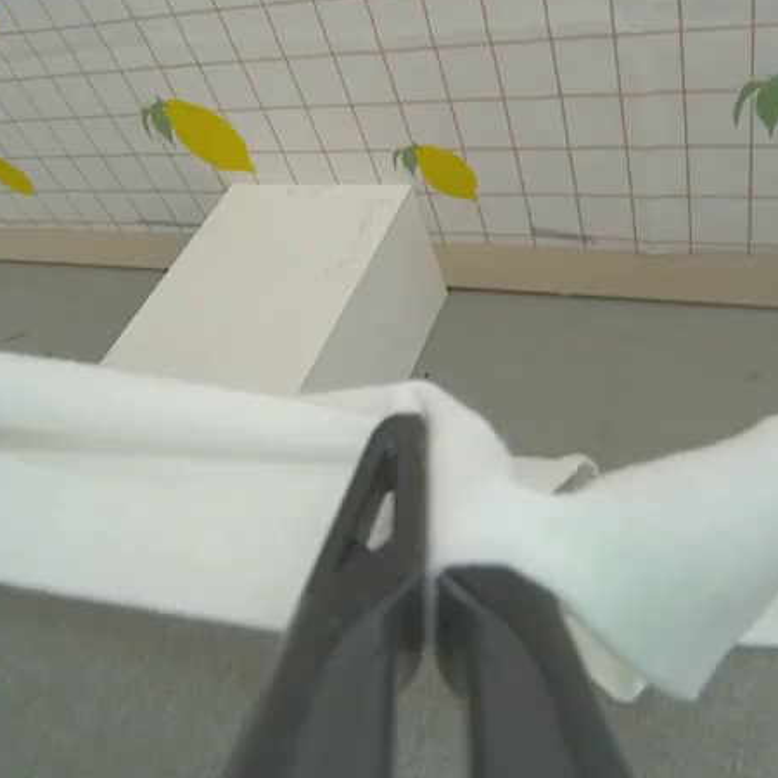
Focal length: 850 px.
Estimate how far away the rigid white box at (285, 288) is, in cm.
87.0
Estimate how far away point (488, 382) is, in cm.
83.8
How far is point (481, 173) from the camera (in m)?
0.798
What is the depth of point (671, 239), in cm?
77.3
